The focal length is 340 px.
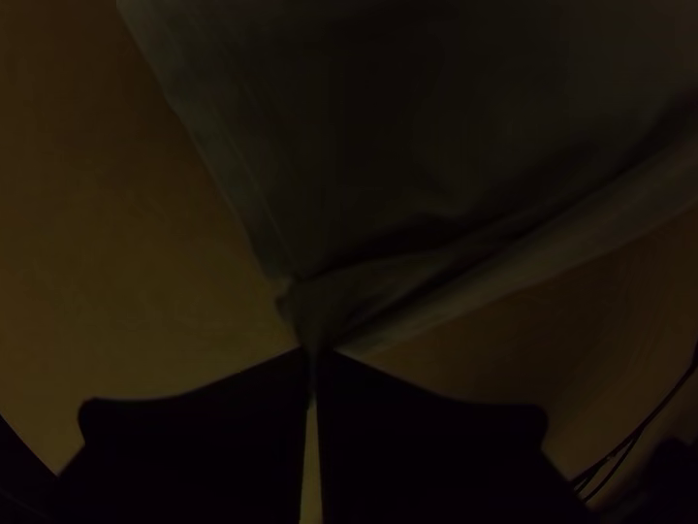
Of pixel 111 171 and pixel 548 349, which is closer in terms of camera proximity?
pixel 111 171

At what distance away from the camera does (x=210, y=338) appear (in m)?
0.131

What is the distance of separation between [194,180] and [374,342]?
0.091 m

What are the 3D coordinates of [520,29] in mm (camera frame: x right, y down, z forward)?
(70, -90, 95)

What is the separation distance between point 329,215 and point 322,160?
0.062 feet

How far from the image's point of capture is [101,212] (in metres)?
0.112

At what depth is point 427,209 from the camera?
112mm

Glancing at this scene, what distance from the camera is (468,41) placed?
0.100 meters

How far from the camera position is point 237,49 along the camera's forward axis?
0.328 ft

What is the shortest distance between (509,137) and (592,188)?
49 millimetres

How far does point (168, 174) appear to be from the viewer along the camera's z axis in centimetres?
11.1

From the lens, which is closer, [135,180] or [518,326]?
[135,180]

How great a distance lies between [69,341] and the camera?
0.126 meters

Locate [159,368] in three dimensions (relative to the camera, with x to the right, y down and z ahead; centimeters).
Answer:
(-8.8, 5.0, 13.4)

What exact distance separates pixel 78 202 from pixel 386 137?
5.12 inches

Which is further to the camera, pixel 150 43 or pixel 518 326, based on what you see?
pixel 518 326

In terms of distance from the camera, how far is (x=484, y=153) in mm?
108

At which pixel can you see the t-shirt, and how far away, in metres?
(488, 116), 0.105 metres
